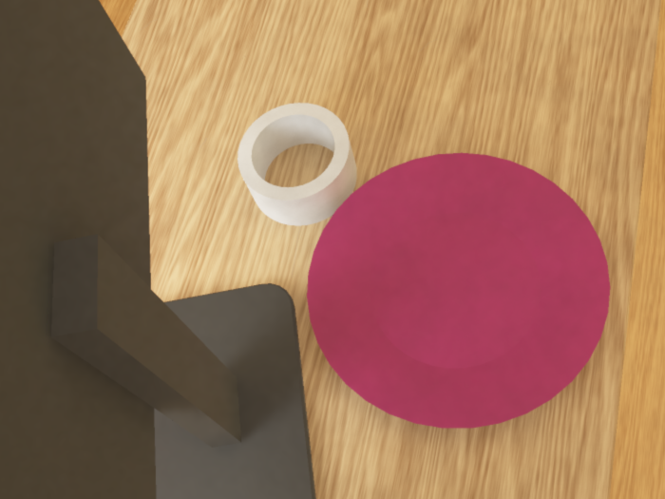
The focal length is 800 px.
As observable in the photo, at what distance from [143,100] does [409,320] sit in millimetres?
284

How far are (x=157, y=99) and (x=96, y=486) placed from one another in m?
0.491

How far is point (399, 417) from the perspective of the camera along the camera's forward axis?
0.623 meters

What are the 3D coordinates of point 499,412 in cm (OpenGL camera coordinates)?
(12.8, -12.4, -61.3)

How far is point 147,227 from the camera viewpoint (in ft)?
1.959

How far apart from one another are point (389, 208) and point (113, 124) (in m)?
0.258

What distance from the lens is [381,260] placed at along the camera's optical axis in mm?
700

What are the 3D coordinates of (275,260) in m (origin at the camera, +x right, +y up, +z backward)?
(-0.052, -0.010, -0.722)

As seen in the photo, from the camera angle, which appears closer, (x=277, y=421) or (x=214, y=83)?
(x=277, y=421)

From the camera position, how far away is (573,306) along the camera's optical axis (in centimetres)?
64.4

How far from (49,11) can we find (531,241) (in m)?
0.415

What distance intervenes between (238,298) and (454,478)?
0.237 m

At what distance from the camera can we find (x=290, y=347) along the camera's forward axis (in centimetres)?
67.3

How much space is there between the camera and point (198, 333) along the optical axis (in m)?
0.693

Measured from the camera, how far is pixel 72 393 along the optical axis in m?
0.423

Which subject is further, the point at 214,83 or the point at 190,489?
the point at 214,83

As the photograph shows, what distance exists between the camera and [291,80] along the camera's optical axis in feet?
2.649

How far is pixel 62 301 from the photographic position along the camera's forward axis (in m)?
0.415

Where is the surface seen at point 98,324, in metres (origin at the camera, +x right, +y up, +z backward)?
(-0.120, -0.038, -0.407)

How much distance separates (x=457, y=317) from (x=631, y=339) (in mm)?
906
